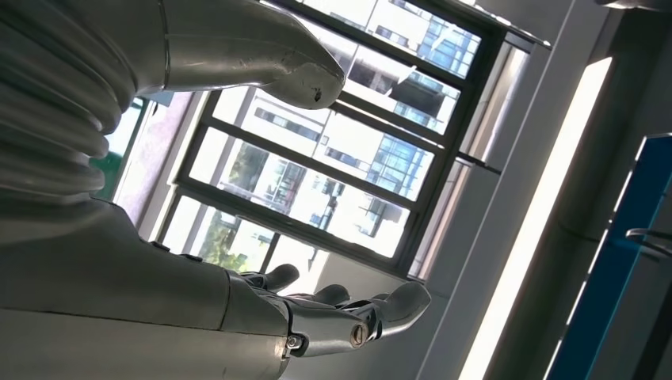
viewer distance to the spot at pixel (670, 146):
1.3 m
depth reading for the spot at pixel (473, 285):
1.9 m
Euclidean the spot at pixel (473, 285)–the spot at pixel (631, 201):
0.9 m
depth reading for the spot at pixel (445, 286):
2.0 m
